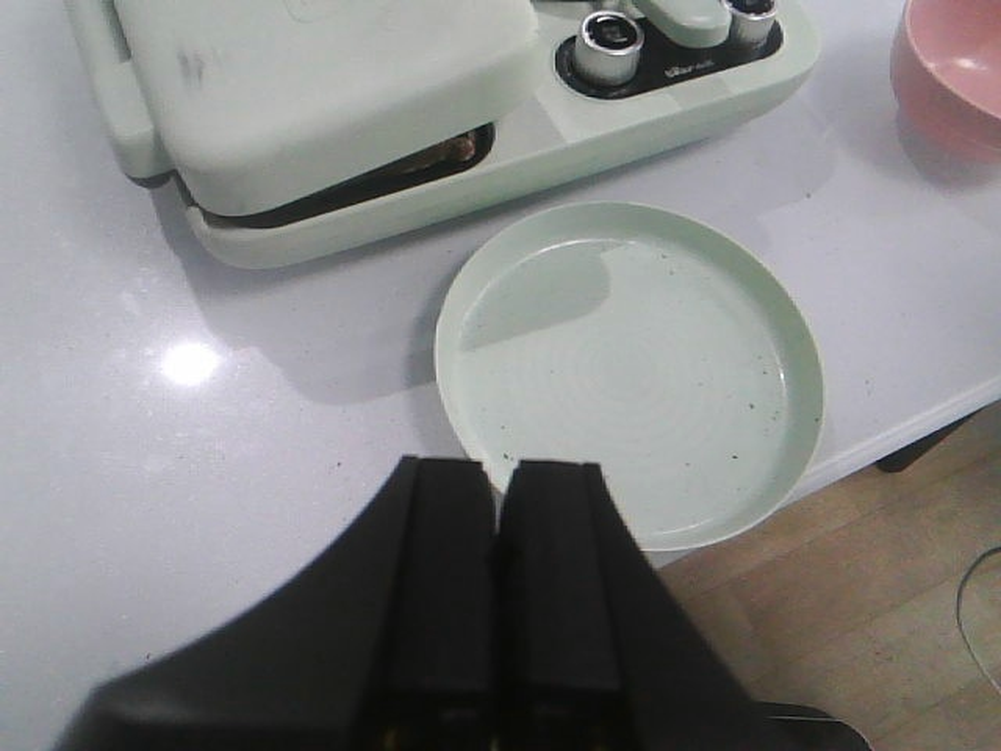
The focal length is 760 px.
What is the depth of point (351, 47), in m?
0.318
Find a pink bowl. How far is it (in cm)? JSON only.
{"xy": [947, 46], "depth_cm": 49.9}
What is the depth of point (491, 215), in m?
0.423
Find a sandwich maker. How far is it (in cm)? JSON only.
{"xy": [315, 129], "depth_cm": 30.6}
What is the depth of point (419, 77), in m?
0.312
